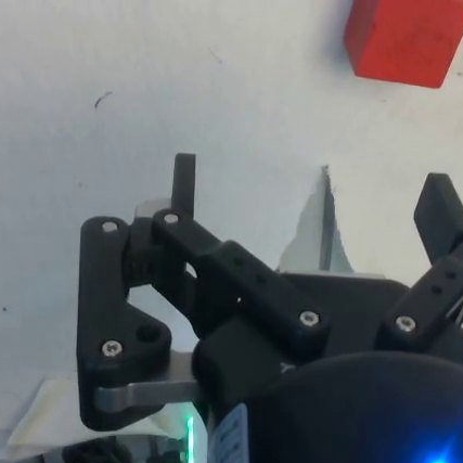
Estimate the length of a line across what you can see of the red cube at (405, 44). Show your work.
Physical span ≈ 6.5 cm
Edges: (344, 44), (459, 44)
Apparent span = 459 - 344 = 115 px
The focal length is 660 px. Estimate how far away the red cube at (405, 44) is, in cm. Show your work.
Depth = focal length × physical span / apparent span = 660 × 6.5 / 115 = 37.3 cm
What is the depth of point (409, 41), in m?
0.347
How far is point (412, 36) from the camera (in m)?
0.345
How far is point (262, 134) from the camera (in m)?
0.439
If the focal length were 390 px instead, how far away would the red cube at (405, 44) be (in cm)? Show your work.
Depth = focal length × physical span / apparent span = 390 × 6.5 / 115 = 22.0 cm
